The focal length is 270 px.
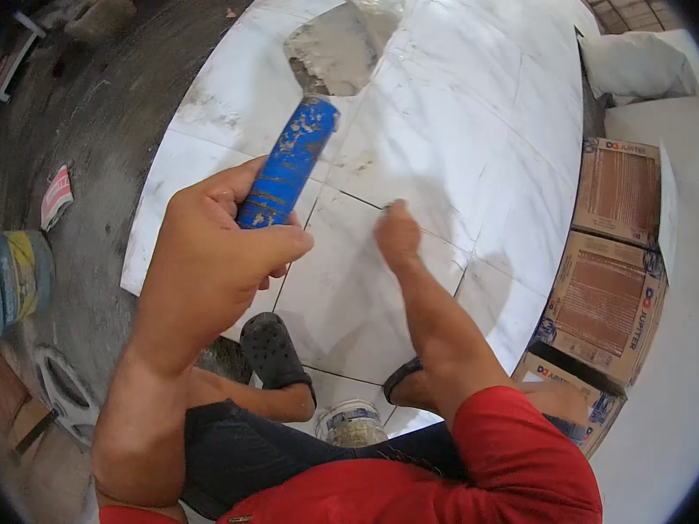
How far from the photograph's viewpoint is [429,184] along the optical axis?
0.595 metres

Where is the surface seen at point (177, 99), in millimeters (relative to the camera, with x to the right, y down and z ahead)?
(-413, -394, 466)

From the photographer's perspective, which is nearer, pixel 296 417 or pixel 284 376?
pixel 296 417

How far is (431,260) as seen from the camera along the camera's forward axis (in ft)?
2.034

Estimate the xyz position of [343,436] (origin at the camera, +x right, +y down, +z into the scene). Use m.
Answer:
(-0.013, 0.397, 0.523)

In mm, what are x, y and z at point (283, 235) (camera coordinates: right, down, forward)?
(-38, -15, 152)

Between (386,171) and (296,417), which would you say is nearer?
(296,417)

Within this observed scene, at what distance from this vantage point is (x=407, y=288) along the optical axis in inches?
15.93

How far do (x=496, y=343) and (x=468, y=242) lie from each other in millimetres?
333

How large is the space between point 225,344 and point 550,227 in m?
1.018

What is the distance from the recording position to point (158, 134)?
47.9cm

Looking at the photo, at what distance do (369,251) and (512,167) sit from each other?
19.09 inches

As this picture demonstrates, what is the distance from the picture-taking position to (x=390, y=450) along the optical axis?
334 mm

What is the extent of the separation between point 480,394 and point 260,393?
1.084ft

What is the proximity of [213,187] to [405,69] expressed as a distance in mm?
622

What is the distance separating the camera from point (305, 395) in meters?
0.532

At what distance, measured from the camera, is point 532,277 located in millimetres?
696

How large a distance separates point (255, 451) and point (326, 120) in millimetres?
331

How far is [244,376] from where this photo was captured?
0.617 metres

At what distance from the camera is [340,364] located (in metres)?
0.618
